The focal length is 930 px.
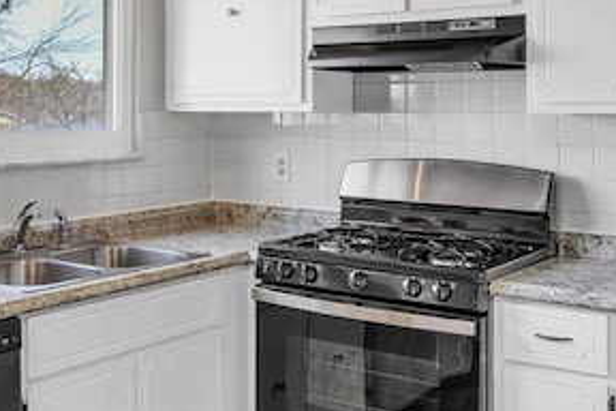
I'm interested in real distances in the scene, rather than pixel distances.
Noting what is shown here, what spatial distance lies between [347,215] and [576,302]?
3.82 feet

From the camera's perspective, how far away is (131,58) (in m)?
3.75

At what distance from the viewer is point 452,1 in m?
3.22

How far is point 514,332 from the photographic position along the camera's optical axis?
2924mm

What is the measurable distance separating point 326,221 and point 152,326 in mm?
1141

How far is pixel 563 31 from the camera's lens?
3042 millimetres

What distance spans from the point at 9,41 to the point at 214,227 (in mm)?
1222

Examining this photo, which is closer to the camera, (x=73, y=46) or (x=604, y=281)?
(x=604, y=281)

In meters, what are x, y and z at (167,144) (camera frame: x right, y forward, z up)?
(-0.60, 3.95, 0.26)

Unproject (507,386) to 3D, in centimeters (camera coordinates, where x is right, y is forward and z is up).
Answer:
(58, 295, -52)

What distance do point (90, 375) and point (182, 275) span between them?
476mm

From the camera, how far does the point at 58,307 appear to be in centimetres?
260

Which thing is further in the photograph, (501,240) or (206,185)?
(206,185)

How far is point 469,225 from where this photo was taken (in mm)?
3539

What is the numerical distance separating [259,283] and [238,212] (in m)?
0.86

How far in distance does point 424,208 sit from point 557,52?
824mm

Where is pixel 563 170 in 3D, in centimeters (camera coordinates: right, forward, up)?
(87, 342, 13)

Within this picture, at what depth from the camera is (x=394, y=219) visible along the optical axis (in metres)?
3.68

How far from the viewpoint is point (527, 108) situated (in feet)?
10.4

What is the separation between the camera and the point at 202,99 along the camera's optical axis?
3.79 metres
